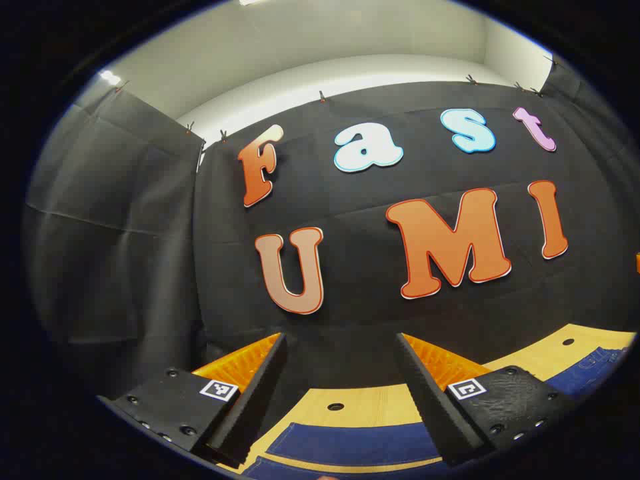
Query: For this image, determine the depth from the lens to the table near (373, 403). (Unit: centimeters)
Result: Approximately 52.4 centimeters
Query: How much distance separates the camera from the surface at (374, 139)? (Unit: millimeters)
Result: Approximately 597 millimeters
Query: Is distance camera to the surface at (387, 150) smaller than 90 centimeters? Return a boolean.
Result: True
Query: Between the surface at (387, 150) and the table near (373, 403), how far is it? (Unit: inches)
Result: Approximately 38.5 inches
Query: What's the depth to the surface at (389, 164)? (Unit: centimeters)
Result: Approximately 57.7 centimeters
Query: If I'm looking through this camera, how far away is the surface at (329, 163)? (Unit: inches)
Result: Approximately 25.7 inches
